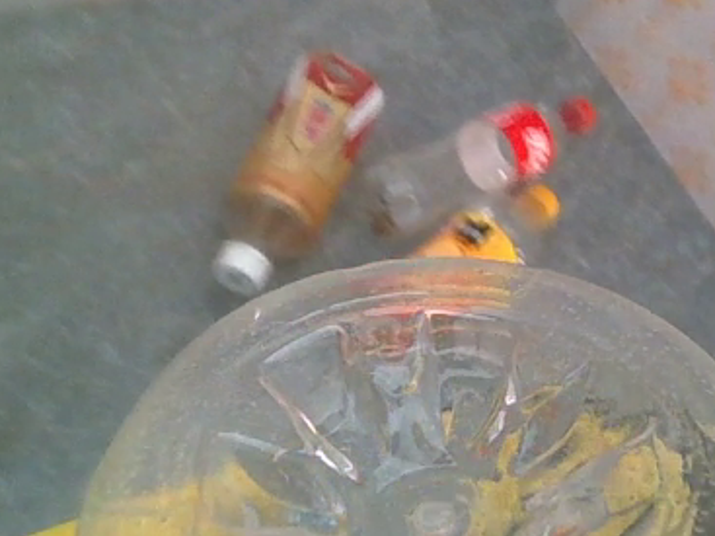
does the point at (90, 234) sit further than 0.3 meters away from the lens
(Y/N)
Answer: Y
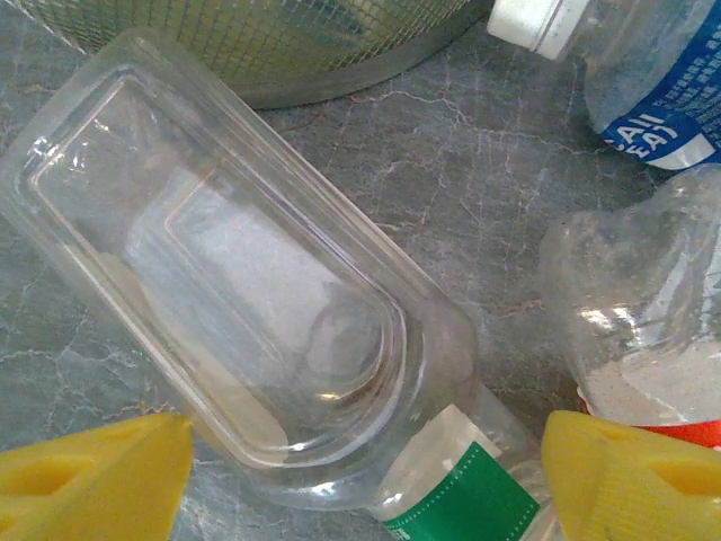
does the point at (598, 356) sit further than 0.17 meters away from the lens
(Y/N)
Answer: N
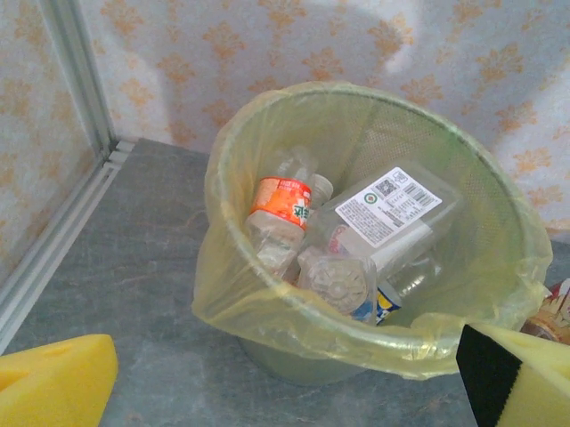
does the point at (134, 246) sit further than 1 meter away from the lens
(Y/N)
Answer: N
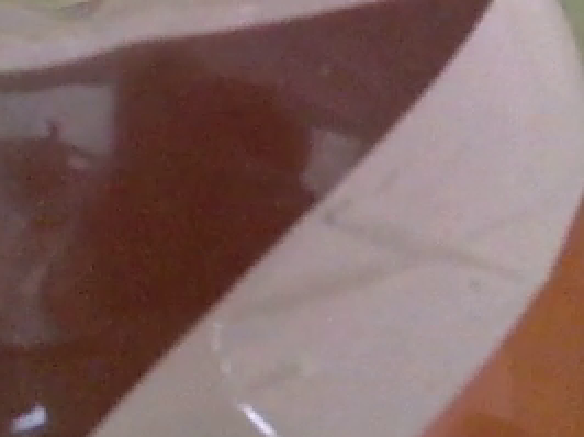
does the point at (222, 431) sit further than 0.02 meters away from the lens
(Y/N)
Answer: Y
